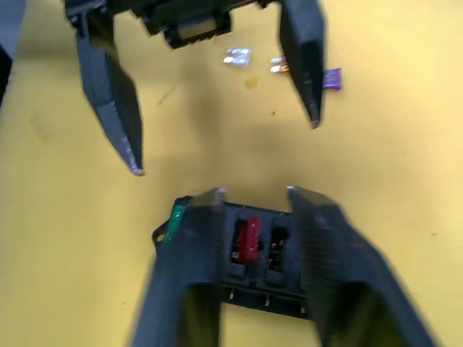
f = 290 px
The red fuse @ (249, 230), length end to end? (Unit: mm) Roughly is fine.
20 mm
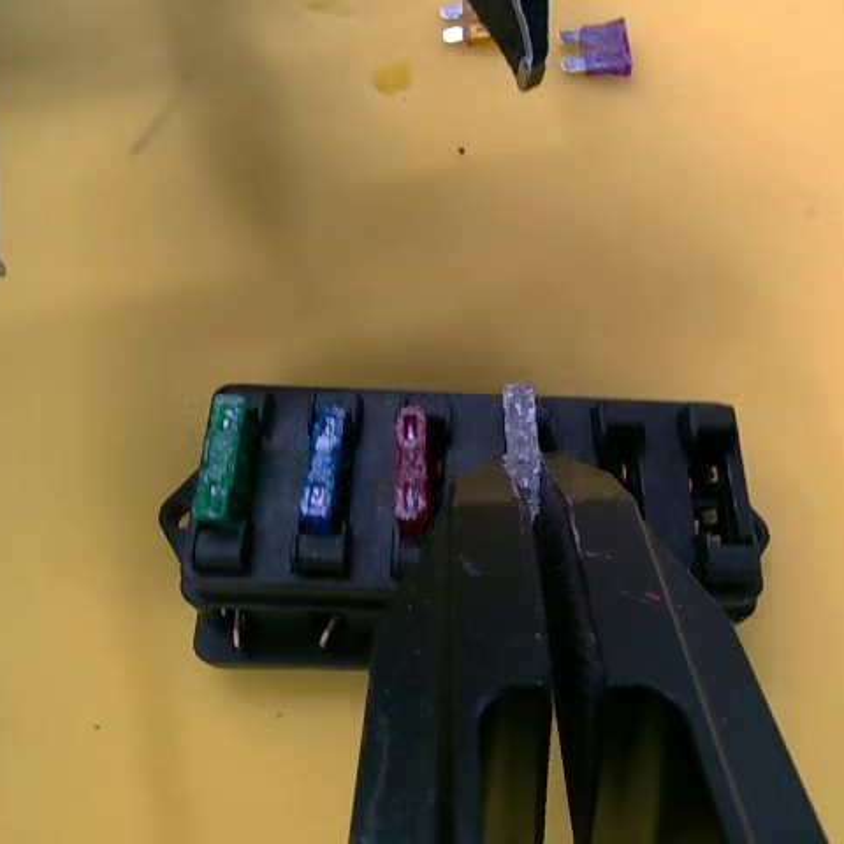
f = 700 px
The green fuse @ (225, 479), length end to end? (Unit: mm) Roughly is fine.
21 mm
